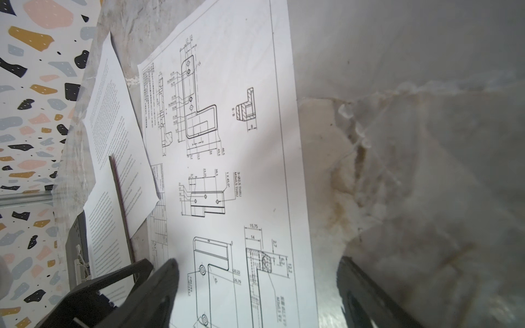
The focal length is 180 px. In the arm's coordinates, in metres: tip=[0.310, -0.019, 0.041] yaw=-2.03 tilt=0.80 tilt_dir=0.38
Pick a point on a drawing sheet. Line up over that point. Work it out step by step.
Drawing sheet: at (228, 216)
Where the gripper would land: (284, 248)
Offset right in the image ≈ -0.049 m
Offset up in the image ≈ 0.011 m
Image right, in the arm's axes = (cos(yaw), sin(yaw)) = (cos(-2.03), sin(-2.03)) = (-0.443, -0.896)
Image up, in the arm's axes = (-sin(yaw), cos(yaw)) = (0.896, -0.443)
Move = offset right * image right + offset up * image up = -0.049 * (-0.443, -0.896) + 0.011 * (0.896, -0.443) = (0.032, 0.039) m
Target = tip + move = (0.310, -0.019) + (0.032, 0.039) = (0.342, 0.020) m
Length of the move = sqrt(0.032^2 + 0.039^2) = 0.050 m
Lined up to begin with (within 0.02 m)? 0.050 >= 0.02, so no
